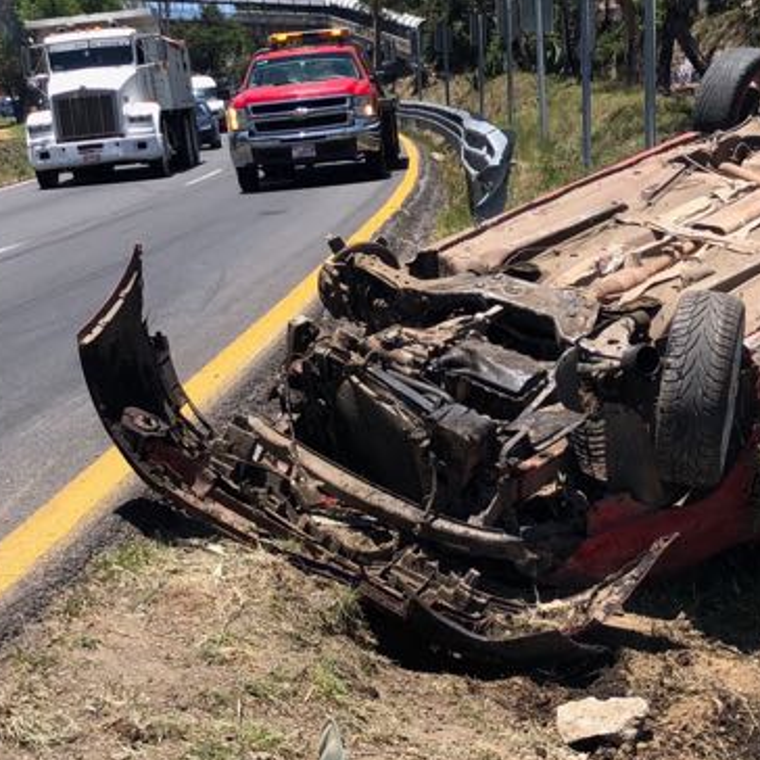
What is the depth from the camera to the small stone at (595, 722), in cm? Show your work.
Edge pixels: (553, 726), (649, 713)
True size parallel to the image plane ≈ 27.0 cm
Apparent size = sqrt((649 - 553)^2 + (726 - 713)^2) = 97 px
Focal length ≈ 1480 px
Depth = focal length * true size / apparent size = 1480 * 27.0 / 97 = 412.0 cm
